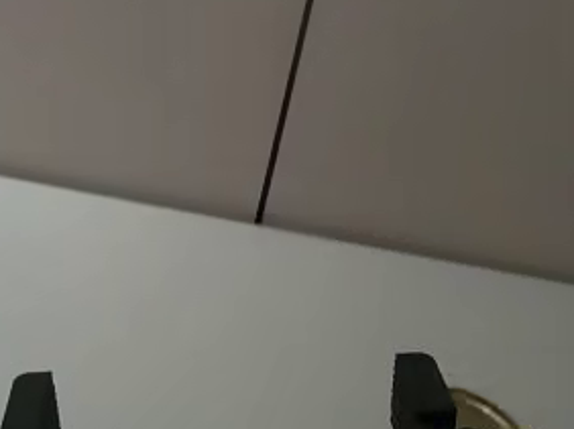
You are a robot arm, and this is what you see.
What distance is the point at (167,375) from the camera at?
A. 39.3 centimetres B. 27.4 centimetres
A.
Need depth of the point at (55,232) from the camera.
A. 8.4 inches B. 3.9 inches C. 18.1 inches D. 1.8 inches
C.
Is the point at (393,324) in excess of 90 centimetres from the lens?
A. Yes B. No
B.
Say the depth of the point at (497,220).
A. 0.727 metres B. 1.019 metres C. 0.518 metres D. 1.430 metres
C.
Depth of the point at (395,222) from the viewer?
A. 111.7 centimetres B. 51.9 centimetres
B.
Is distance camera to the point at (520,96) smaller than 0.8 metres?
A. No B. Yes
B.
